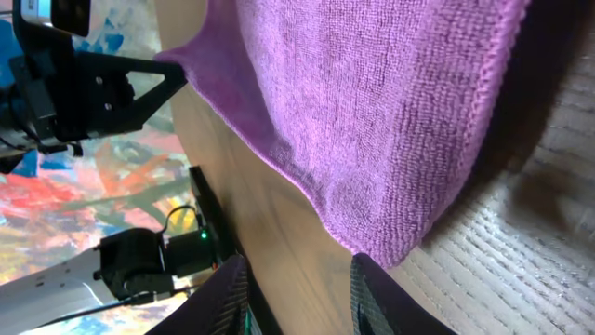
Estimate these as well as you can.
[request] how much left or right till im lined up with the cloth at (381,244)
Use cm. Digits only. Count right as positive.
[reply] 3.2
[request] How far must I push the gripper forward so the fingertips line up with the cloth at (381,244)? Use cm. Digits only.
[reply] 1.7
